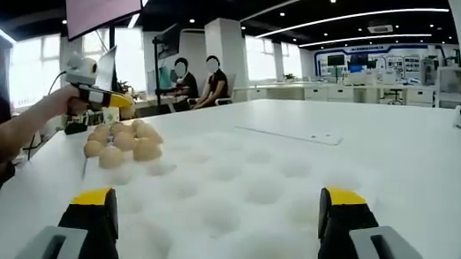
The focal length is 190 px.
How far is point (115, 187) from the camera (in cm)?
15.4
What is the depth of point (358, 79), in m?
2.021
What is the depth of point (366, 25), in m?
4.232
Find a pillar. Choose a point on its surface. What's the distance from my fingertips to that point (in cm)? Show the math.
Where the fingertips would meet: at (233, 181), depth ≈ 12.8 cm
Pillar: at (223, 34), depth ≈ 445.8 cm
Forward = object depth - fingertip depth = 445.8 - 12.8 = 433.0 cm
Right of the fingertips ≈ 15.0 cm
Down from the fingertips ≈ -183.1 cm
Distance = √(forward² + right² + down²) = √(433.0² + 15.0² + (-183.1)²) = 470.4 cm
